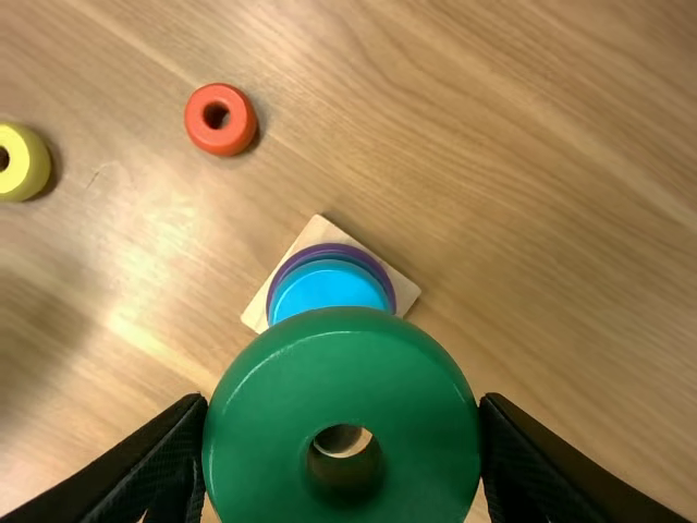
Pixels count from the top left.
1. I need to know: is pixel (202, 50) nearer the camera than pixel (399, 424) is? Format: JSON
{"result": false}
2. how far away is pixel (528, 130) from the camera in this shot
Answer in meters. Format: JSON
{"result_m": 0.284}
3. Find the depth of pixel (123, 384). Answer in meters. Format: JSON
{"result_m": 0.285}
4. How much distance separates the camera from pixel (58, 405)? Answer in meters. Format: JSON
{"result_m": 0.284}
